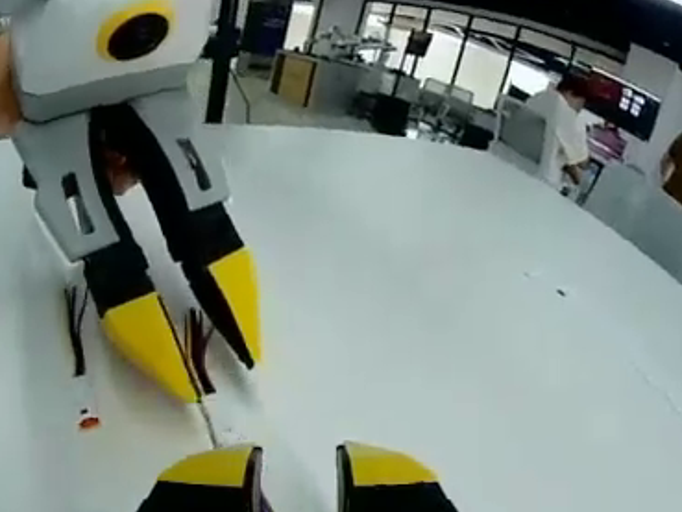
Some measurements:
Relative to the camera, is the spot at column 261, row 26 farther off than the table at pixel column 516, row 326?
Yes
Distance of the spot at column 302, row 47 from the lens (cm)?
554.6 cm
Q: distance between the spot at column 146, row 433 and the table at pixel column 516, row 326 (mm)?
276 mm
